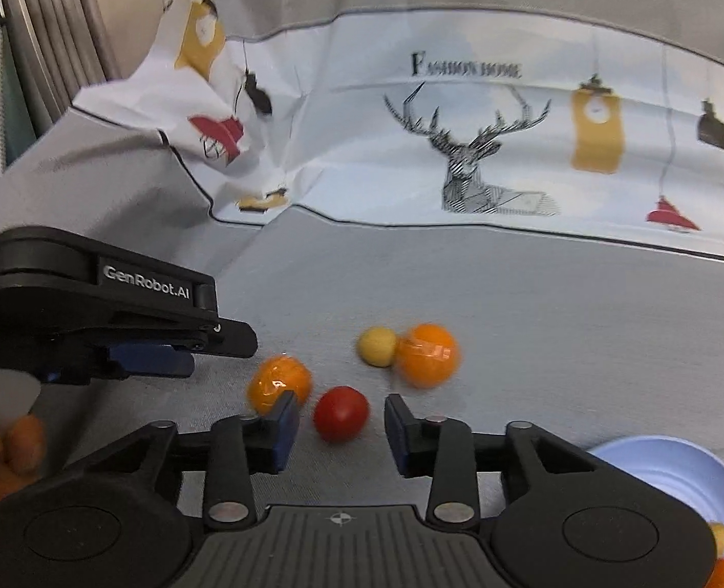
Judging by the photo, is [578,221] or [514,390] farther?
[578,221]

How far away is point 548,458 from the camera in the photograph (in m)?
0.076

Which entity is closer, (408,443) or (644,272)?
(408,443)

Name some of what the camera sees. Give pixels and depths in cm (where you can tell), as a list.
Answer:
- printed white cloth (448, 121): 40.0 cm
- blue bowl (678, 459)
- red fruit (340, 413): 20.6 cm
- orange (279, 377): 21.7 cm
- yellow fruit (719, 537)

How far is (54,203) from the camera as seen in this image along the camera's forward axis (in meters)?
0.205

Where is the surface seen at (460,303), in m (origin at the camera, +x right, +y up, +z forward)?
(0.074, -0.006, 0.281)

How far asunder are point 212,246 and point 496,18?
39.7cm

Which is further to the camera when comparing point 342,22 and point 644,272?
point 342,22

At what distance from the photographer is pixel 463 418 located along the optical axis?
0.218 meters

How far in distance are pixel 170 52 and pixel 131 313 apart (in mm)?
381

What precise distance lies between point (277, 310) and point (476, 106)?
0.314 meters

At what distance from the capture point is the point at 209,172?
1.162ft

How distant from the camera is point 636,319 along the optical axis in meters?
0.245

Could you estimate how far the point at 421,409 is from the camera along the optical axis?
0.226 m

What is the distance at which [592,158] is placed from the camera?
1.161 feet

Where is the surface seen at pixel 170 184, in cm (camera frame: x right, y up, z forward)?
(-17.1, 10.1, 30.4)

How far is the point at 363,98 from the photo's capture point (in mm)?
408

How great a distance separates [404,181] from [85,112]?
0.346 metres
